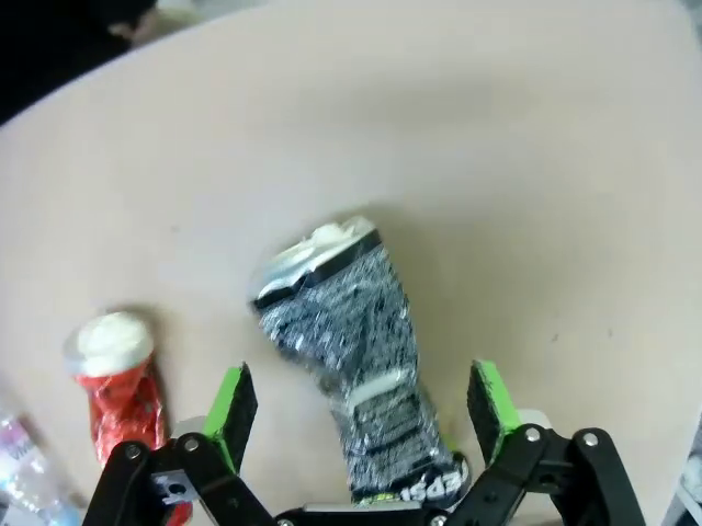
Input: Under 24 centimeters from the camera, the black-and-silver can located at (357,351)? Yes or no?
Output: Yes
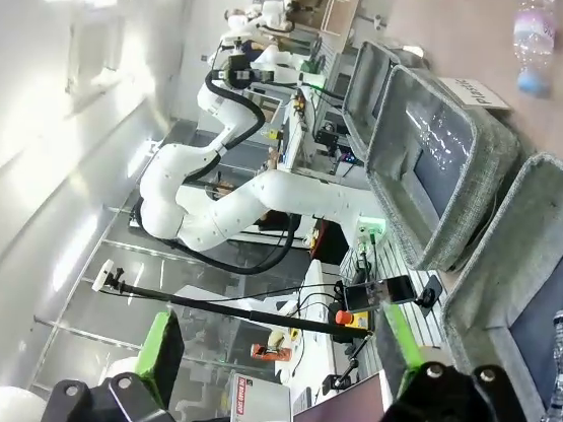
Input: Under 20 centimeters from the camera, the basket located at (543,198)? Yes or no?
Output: No
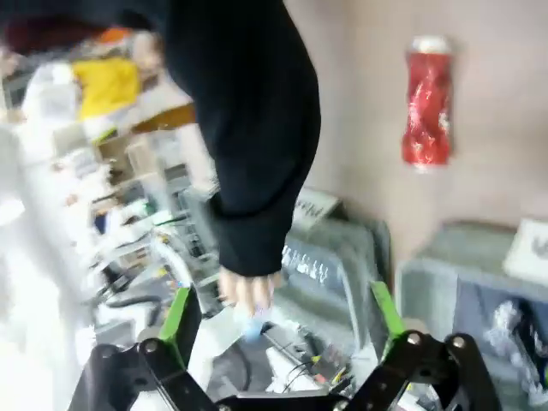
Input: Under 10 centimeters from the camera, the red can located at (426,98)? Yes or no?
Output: No
